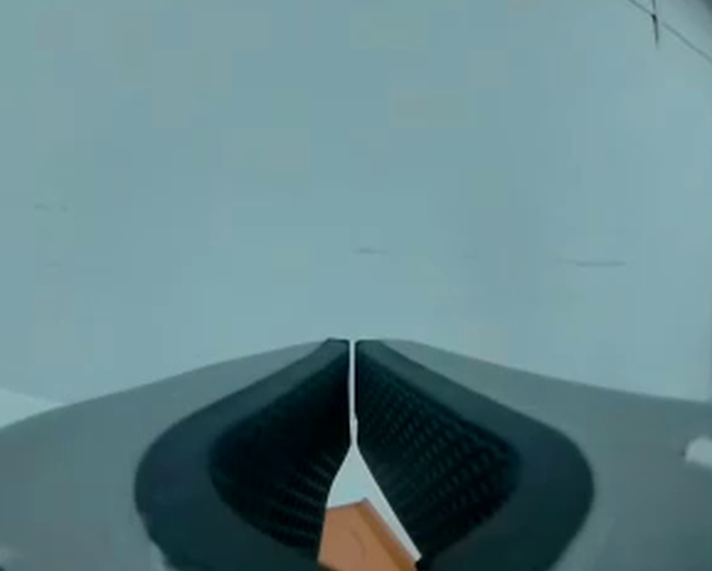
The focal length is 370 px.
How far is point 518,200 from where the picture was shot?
39.49 inches

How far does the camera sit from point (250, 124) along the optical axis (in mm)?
733

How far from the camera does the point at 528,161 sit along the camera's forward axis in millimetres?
989

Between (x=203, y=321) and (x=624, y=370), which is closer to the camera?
(x=203, y=321)

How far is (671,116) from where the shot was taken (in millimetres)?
1220

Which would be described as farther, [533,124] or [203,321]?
[533,124]

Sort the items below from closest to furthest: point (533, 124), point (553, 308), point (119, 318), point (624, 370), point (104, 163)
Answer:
1. point (104, 163)
2. point (119, 318)
3. point (533, 124)
4. point (553, 308)
5. point (624, 370)

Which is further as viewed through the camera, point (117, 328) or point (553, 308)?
point (553, 308)

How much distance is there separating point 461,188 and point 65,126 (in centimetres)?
95.6

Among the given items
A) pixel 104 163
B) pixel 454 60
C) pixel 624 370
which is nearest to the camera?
pixel 104 163

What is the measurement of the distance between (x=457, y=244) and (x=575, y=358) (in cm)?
65.8

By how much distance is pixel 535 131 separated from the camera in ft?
3.21

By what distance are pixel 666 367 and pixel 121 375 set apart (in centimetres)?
204.6

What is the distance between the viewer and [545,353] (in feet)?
3.80

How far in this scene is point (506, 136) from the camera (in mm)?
947

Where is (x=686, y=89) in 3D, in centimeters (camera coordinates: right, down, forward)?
(158.8, -78.9, 124.5)

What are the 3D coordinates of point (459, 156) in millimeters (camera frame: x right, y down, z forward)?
(275, -327, 911)

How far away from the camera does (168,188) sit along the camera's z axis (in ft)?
2.35

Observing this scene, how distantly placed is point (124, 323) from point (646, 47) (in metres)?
2.04

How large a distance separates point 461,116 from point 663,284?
1221 mm

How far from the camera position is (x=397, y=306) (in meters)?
0.94

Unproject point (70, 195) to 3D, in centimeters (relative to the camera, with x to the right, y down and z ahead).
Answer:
(-60.1, -14.9, 65.5)

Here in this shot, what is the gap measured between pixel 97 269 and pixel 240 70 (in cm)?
53.5
